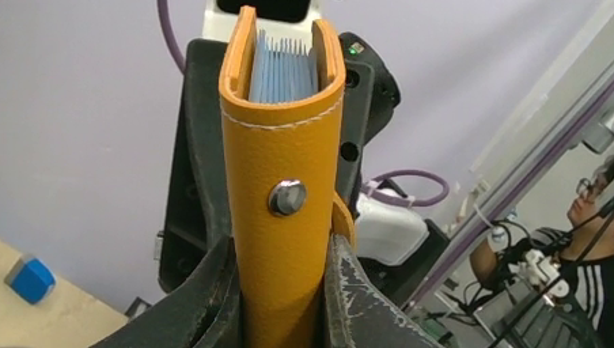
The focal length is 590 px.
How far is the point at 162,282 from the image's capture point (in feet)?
0.814

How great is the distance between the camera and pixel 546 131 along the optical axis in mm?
761

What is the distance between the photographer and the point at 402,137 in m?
0.847

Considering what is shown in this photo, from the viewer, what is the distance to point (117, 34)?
0.731 metres

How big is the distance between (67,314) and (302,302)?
2.445 feet

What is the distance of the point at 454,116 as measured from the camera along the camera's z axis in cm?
84.4

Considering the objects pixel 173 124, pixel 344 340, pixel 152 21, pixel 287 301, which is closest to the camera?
pixel 344 340

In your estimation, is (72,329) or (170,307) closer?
(170,307)

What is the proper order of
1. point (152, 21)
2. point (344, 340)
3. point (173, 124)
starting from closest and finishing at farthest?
1. point (344, 340)
2. point (152, 21)
3. point (173, 124)

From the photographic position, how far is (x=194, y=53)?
0.759ft

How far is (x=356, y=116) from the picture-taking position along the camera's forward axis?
0.784 feet

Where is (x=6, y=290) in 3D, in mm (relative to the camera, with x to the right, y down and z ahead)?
(-370, 142, 728)

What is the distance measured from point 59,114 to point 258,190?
0.742 meters

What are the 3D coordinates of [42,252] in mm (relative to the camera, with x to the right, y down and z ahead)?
(-369, 109, 826)

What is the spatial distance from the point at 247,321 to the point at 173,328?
27mm

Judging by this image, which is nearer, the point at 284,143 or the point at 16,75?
the point at 284,143

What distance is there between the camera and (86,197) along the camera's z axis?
2.636ft

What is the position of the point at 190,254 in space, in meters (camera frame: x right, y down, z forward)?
(-0.046, 0.032, 0.237)

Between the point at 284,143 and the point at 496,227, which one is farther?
the point at 496,227

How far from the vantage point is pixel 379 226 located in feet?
1.616

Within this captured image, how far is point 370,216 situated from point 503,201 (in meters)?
0.368

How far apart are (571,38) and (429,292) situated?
0.417m
